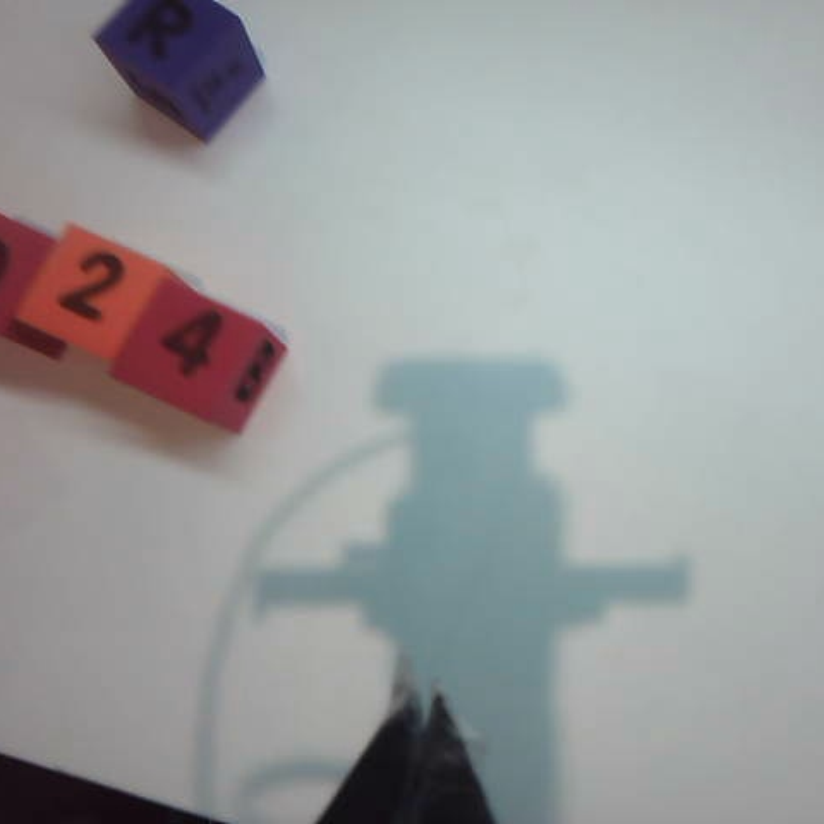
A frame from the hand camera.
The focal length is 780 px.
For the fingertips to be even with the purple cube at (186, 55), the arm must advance 34.0 cm.
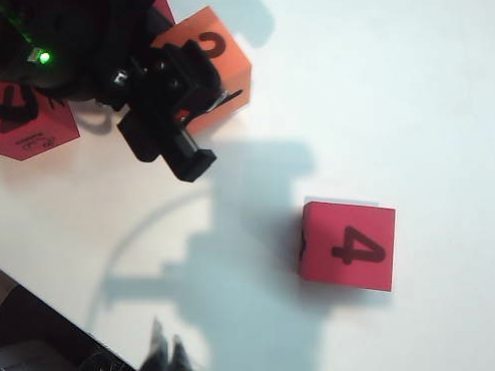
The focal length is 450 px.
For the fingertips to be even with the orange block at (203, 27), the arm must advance 23.0 cm.
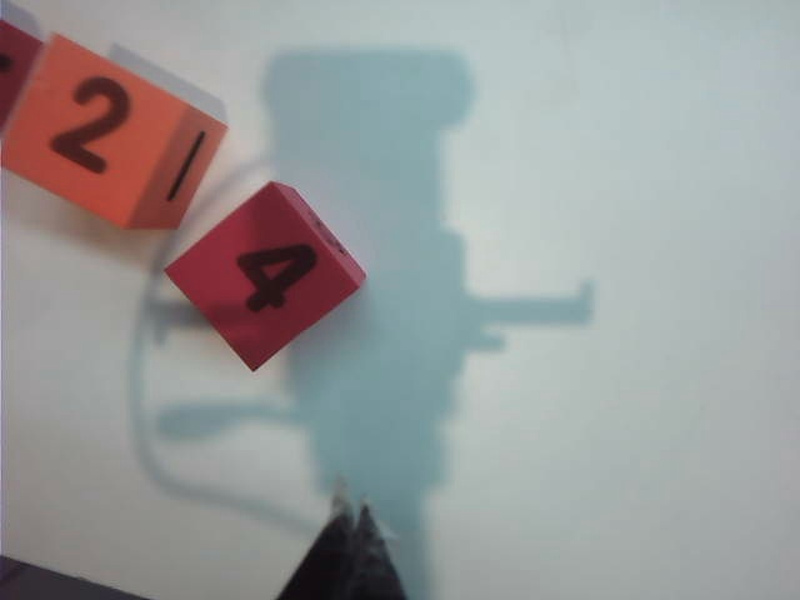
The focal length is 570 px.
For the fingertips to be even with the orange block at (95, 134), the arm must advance 13.3 cm.
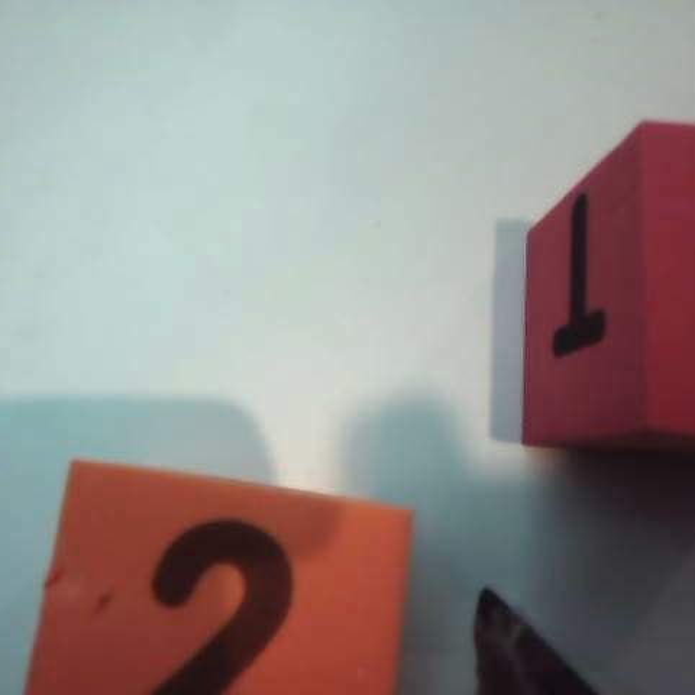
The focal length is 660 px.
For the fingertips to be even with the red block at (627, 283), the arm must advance 3.6 cm.
